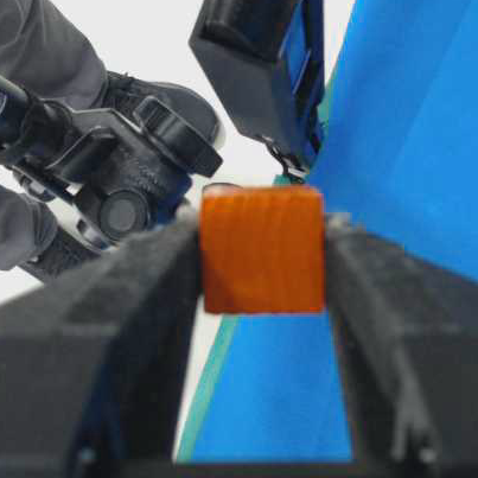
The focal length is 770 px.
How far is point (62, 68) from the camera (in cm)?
125.4
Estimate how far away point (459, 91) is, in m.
0.450
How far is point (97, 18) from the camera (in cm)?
148.0
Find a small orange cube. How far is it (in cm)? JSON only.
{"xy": [262, 250], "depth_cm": 15.5}
